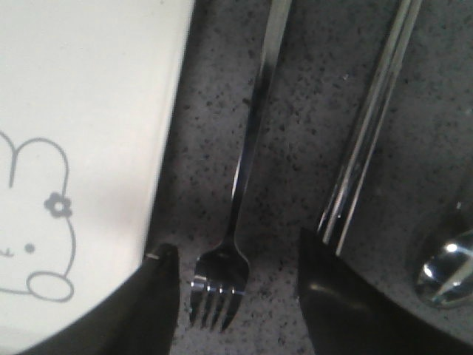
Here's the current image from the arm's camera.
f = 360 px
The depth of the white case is 0.15 m.
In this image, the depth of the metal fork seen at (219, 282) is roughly 0.16 m.
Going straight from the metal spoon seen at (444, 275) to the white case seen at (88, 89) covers 0.18 m.
